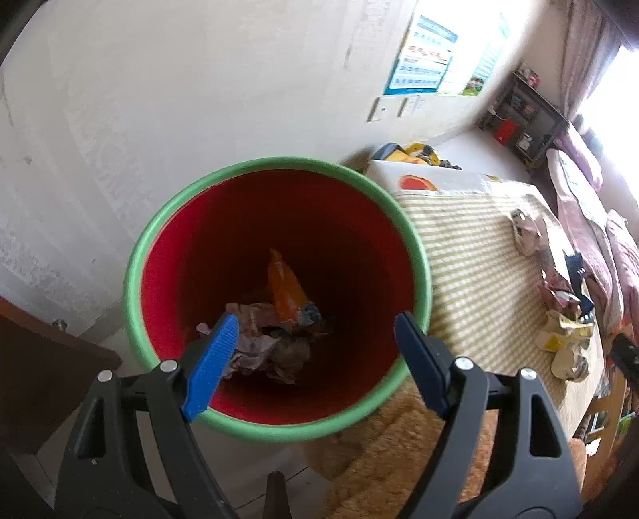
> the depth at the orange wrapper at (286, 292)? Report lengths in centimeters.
33.3cm.
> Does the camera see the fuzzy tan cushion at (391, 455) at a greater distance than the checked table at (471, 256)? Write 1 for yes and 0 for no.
0
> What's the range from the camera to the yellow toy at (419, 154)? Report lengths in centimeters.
80.8cm.
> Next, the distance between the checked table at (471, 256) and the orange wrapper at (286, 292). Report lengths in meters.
0.249m.
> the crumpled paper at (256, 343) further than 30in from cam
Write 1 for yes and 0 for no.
0
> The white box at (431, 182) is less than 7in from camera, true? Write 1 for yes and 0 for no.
0
